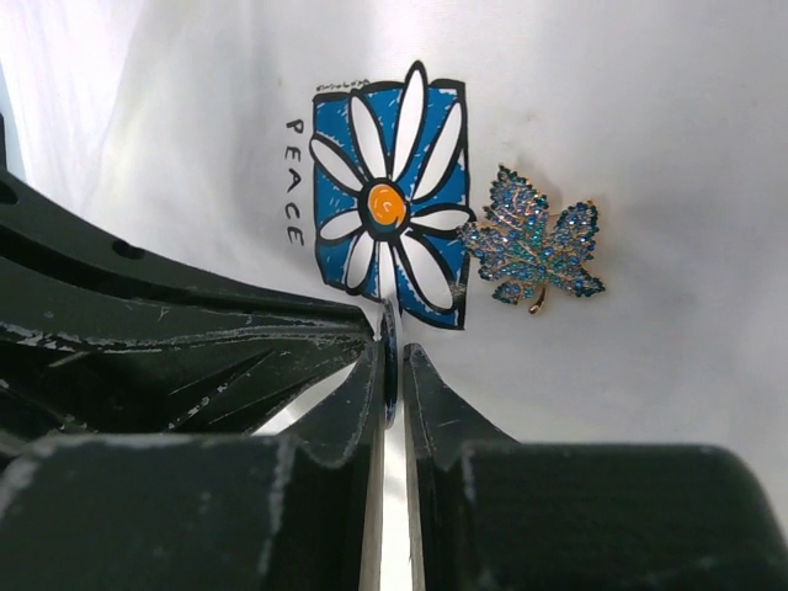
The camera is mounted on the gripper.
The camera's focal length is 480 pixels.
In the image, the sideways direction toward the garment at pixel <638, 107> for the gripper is right.
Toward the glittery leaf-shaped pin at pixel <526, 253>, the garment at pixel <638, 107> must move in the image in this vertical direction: down.
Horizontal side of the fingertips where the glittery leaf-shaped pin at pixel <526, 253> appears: right
